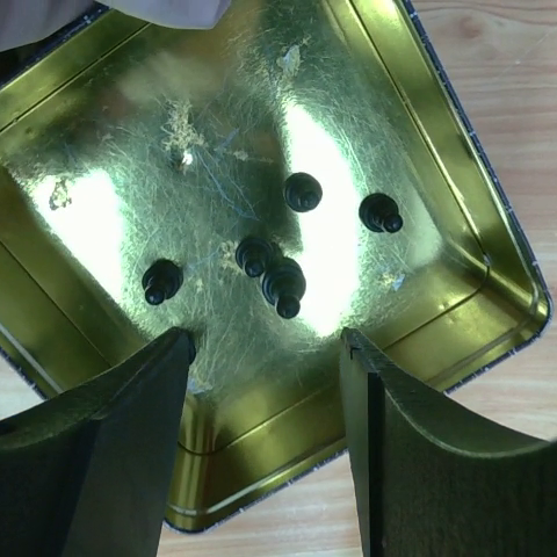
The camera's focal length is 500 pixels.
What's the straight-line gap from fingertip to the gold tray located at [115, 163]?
About 102 mm from the gold tray located at [115, 163].
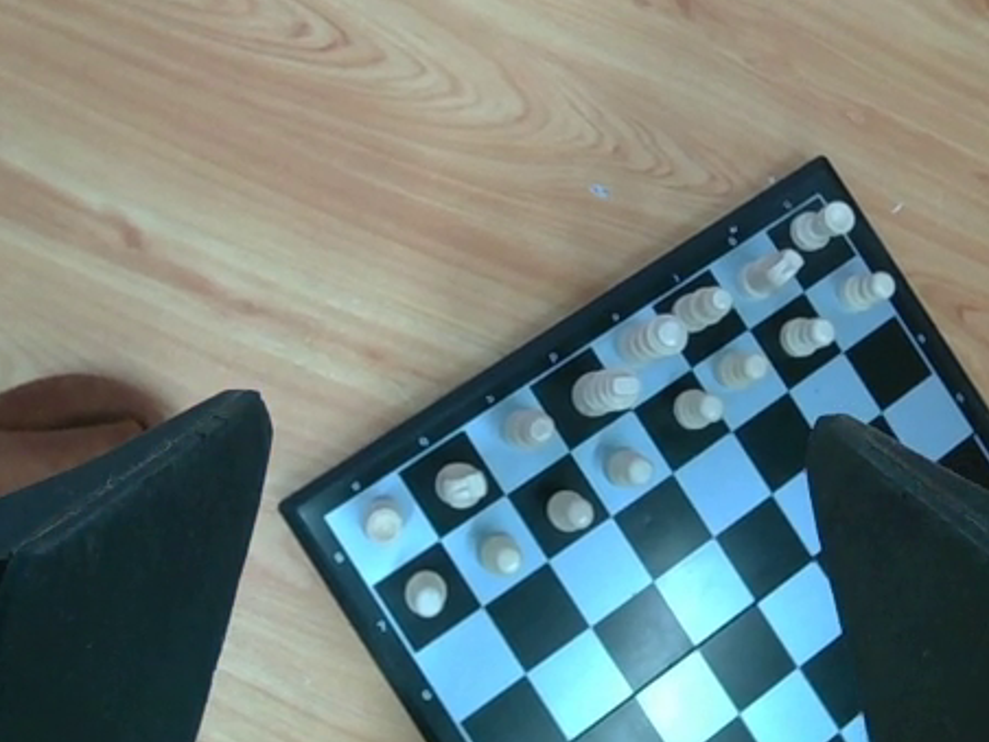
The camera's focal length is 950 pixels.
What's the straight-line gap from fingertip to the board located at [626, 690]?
About 268 mm from the board located at [626, 690].
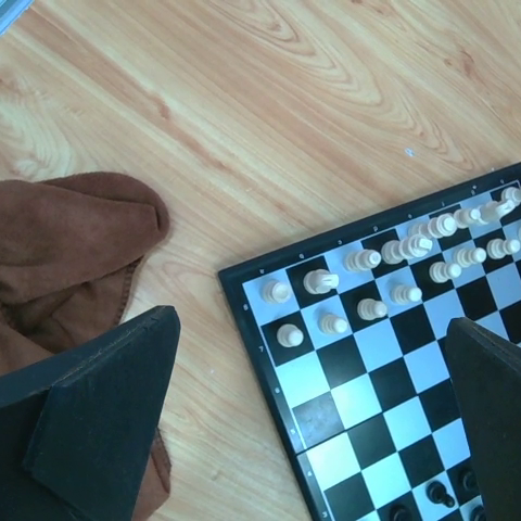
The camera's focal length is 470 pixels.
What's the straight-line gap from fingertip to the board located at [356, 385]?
About 213 mm from the board located at [356, 385].
